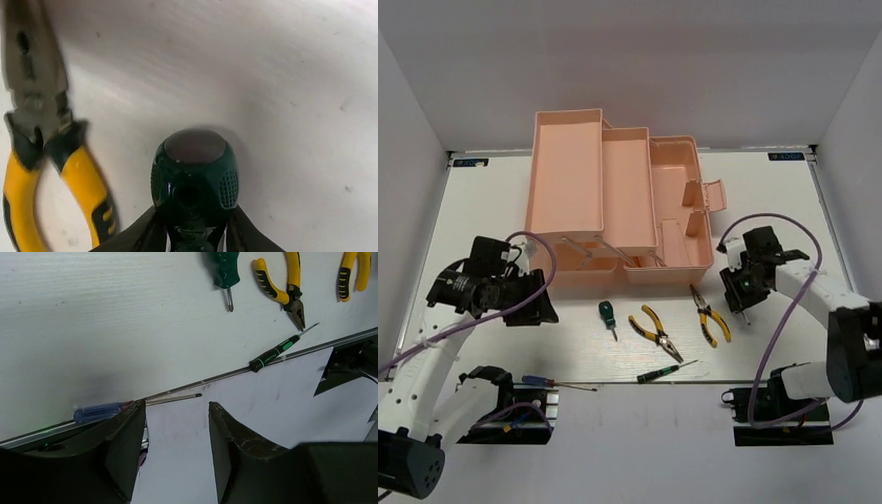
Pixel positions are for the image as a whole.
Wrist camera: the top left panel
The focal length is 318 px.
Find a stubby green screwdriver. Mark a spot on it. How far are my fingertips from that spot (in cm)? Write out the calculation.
Where the fingertips would meet: at (196, 209), depth ≈ 14.9 cm
Stubby green screwdriver: at (194, 182), depth ≈ 11.9 cm
Ahead = object depth - fingertip depth = 11.9 - 14.9 = -3.0 cm
Right of the fingertips ≈ 0.0 cm
Down from the fingertips ≈ -1.4 cm
Distance = sqrt(ahead^2 + right^2 + down^2) = sqrt((-3.0)^2 + 0.0^2 + (-1.4)^2) = 3.3 cm
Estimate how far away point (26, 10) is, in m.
0.12
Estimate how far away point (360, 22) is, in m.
0.11
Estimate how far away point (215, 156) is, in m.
0.12
